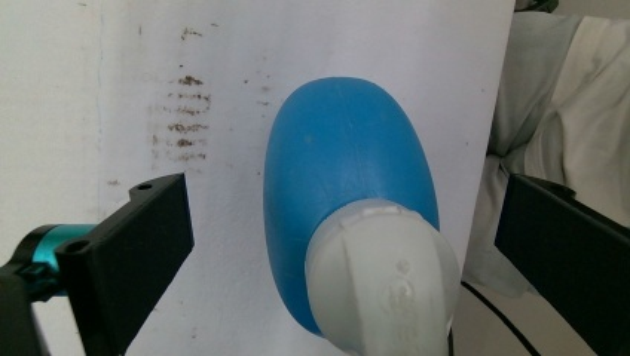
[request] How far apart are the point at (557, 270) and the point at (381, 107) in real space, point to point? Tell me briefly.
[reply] Around 6.0 cm, point to point.
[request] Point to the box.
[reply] This photo doesn't show any box.
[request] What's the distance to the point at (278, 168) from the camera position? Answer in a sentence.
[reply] It's 9.1 cm away.
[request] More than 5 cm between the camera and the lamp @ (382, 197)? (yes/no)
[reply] I don't see a lamp.
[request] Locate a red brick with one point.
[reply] I can't tell, because I don't see any red brick.
